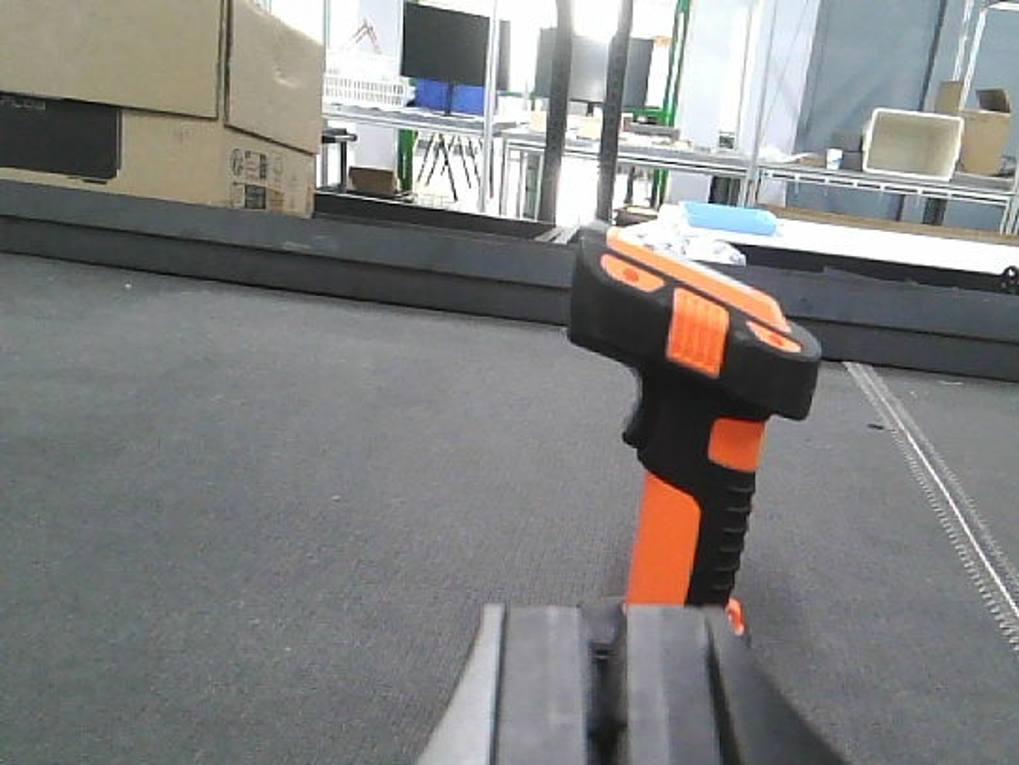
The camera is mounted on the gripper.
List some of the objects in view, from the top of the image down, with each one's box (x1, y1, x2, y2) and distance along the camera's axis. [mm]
- cardboard box: [0, 0, 326, 155], 980 mm
- cardboard box: [0, 111, 316, 217], 989 mm
- orange black handheld scanner: [569, 228, 821, 607], 322 mm

